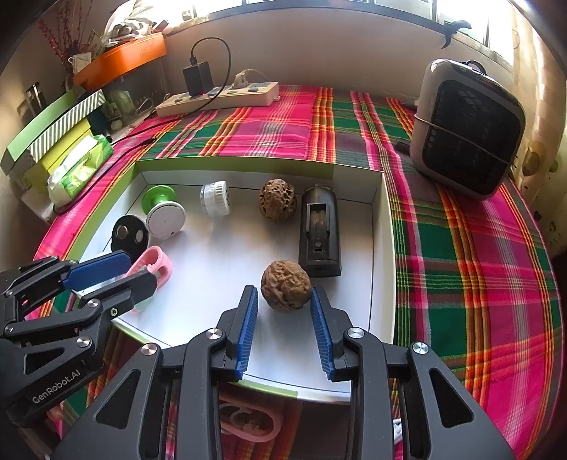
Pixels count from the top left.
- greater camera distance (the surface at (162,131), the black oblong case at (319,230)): the surface at (162,131)
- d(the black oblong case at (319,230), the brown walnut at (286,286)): 4.3 centimetres
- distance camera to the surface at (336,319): 8.7 centimetres
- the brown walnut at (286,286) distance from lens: 11.1 centimetres
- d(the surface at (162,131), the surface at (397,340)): 42.4 centimetres
